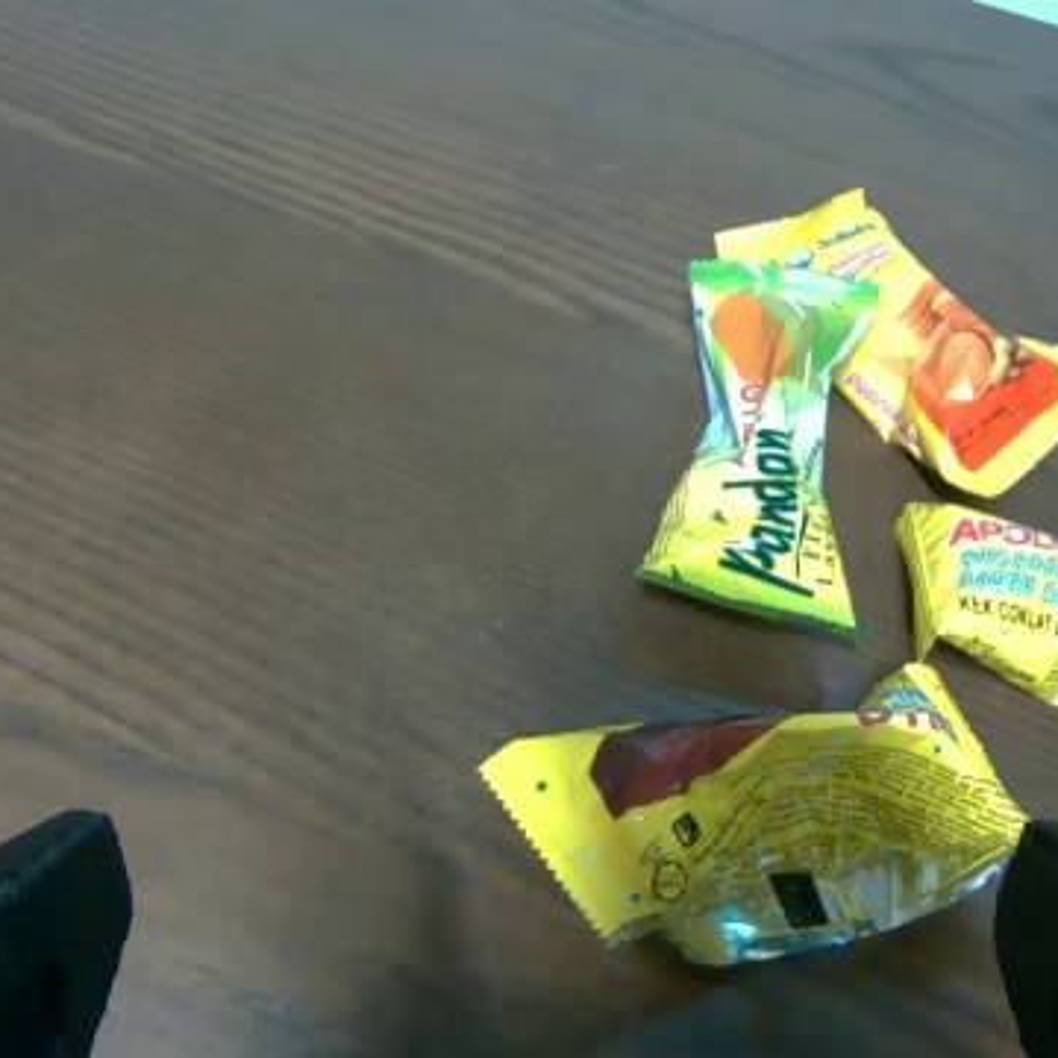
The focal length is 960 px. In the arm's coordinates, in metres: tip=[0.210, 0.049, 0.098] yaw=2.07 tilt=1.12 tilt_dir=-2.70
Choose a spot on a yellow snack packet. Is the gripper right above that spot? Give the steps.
Yellow snack packet: pixel (768, 836)
Spot straight below the gripper: (470, 1056)
Error right in the image ≈ 0.053 m
Error up in the image ≈ 0.034 m
Image right, in the arm's axes = (cos(yaw), sin(yaw)) = (cos(2.07), sin(2.07)) = (-0.479, 0.878)
Image up, in the arm's axes = (-sin(yaw), cos(yaw)) = (-0.878, -0.479)
Move = error right × image right + error up × image up = 0.053 × (-0.479, 0.878) + 0.034 × (-0.878, -0.479) = (-0.055, 0.030) m
Target = tip + move = (0.210, 0.049) + (-0.055, 0.030) = (0.155, 0.079) m
Length of the move = √((-0.055)² + 0.030²) = 0.063 m
Lined up (within 0.02 m)? 0.063 ≥ 0.02, so no
